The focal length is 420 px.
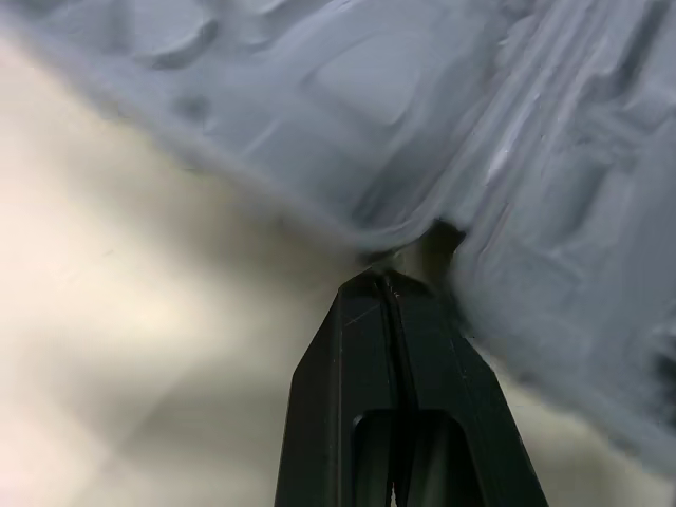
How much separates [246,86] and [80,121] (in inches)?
1.75

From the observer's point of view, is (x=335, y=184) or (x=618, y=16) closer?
(x=335, y=184)

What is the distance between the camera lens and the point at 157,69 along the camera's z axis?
10.5cm

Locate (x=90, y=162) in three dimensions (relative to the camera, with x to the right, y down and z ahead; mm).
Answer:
(-64, -23, 105)

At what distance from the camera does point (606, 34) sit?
123 mm

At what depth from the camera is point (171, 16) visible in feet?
0.363

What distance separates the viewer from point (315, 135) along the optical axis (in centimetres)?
10.6

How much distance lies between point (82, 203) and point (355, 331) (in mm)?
79

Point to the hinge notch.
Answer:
(421, 238)

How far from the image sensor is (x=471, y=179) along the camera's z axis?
3.81 inches

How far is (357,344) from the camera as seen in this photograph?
0.065 m

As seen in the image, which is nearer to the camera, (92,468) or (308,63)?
(92,468)

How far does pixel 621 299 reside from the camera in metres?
0.100

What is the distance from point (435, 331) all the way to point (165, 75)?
91mm

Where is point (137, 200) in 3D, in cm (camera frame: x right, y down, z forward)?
(-5.1, -1.3, 10.4)

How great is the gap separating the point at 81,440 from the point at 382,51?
0.124 metres

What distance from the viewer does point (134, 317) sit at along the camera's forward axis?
0.096 meters

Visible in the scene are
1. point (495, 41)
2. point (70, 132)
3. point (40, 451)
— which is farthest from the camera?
point (495, 41)
